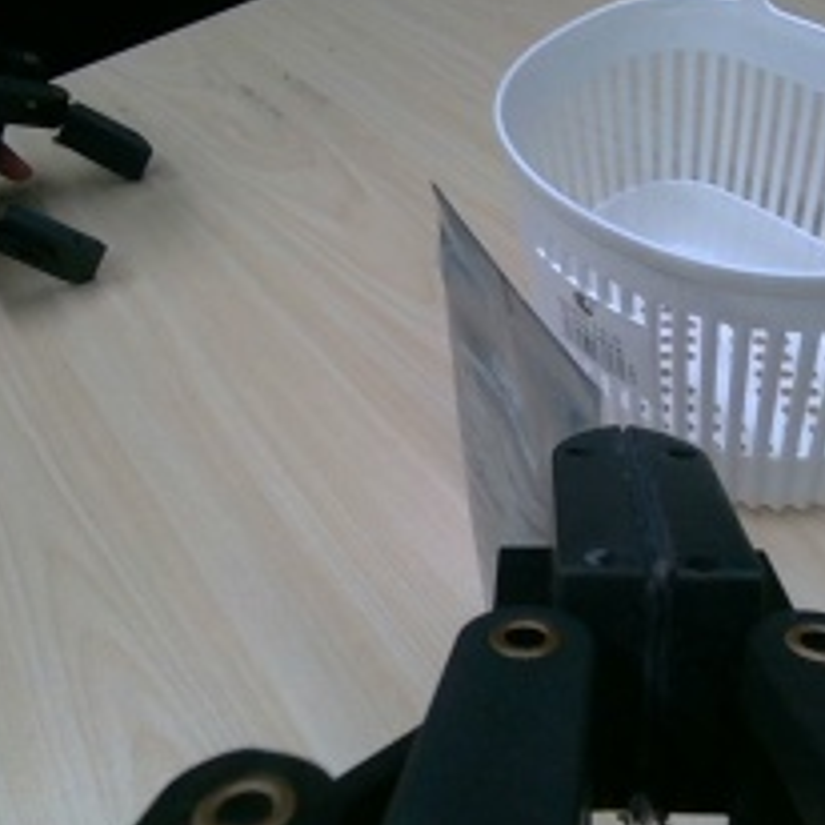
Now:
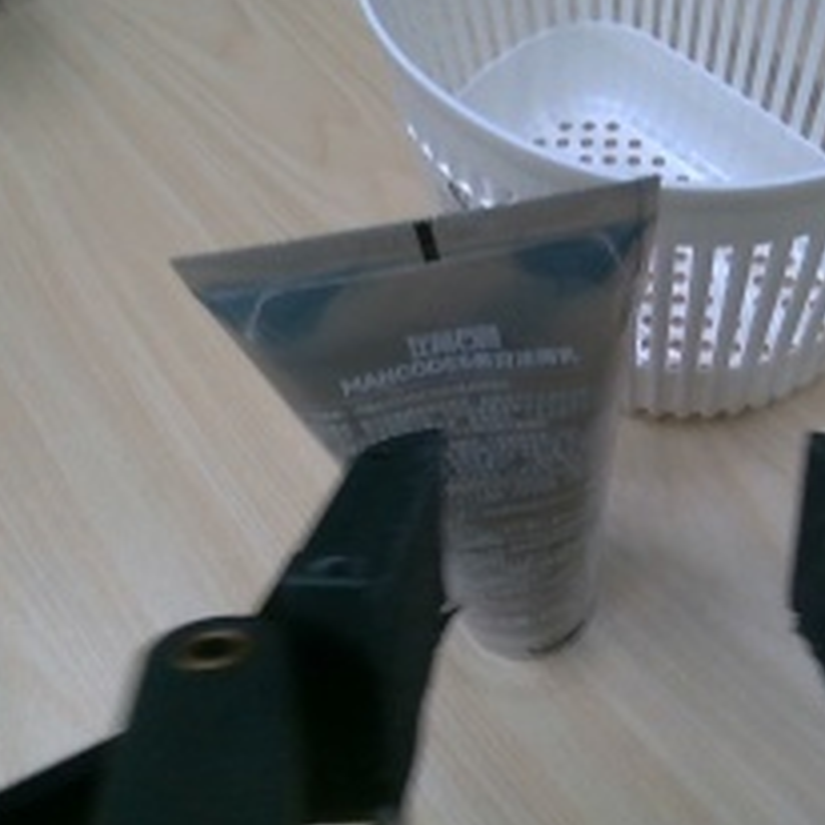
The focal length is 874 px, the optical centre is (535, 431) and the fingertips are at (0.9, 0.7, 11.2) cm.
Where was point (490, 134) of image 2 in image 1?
[624, 239]
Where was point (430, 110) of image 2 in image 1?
[563, 224]
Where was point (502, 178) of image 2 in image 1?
[631, 280]
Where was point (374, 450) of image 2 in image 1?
[566, 446]
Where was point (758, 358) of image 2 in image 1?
out of view
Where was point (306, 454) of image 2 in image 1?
[424, 547]
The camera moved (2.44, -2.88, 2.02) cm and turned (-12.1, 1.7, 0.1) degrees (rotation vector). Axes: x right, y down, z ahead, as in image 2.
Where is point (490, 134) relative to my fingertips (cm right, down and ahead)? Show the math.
Match in image 1: (624, 239)
Lens distortion: small
Without the rotation = (624, 239) rotated by (12.1, -1.7, -0.1) degrees = (603, 34)
Parallax in x = 603 - 490 = 113 px
Pixels from centre = 603 - 535 = 68 px
Depth = (focal length × move right - pixels from centre × move ahead) / parallax = (874 × 2.44 - 68 × 2.02) / 113 = (2132.56 - 137.36) / 113 = 1995.2 / 113 = 17.7 cm
Right of the camera = (x - centre x) × depth / focal length = (490 - 535) × 17.7 / 874 = -0.9 cm
Down from the camera = (y - centre y) × depth / focal length = (134 - 431) × 17.7 / 874 = -6.0 cm
Offset = (right, down, depth) - fingertips = (-0.9, -6.0, 17.7) - (0.9, 0.7, 11.2) = (-1.8, -6.7, 6.5) cm
Is that point where the fingertips would close? no
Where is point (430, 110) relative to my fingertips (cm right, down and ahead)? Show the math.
Match in image 1: (563, 224)
Lens distortion: small
Without the rotation = (563, 224) rotated by (12.1, -1.7, -0.1) degrees = (538, 16)
Parallax in x = 538 - 430 = 108 px
Pixels from centre = 538 - 535 = 3 px
Depth = (focal length × move right - pixels from centre × move ahead) / parallax = (874 × 2.44 - 3 × 2.02) / 108 = (2132.56 - 6.06) / 108 = 2126.5 / 108 = 19.7 cm
Right of the camera = (x - centre x) × depth / focal length = (430 - 535) × 19.7 / 874 = -2.4 cm
Down from the camera = (y - centre y) × depth / focal length = (110 - 431) × 19.7 / 874 = -7.2 cm
Offset = (right, down, depth) - fingertips = (-2.4, -7.2, 19.7) - (0.9, 0.7, 11.2) = (-3.3, -7.9, 8.5) cm
Is that point where the fingertips would close? no
